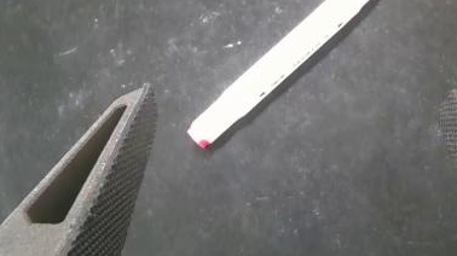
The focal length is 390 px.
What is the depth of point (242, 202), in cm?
20.8
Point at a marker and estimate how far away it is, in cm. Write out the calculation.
Pixel: (340, 7)
Opposite edges: (280, 40), (301, 63)
Apparent span = √((301 − 280)² + (63 − 40)²) = 31 px
Physical span ≈ 1.8 cm
Distance from the camera = focal length × physical span ÷ apparent span = 390 × 1.8 ÷ 31 = 22.6 cm
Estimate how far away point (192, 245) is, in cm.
20.6
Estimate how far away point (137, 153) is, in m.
0.111
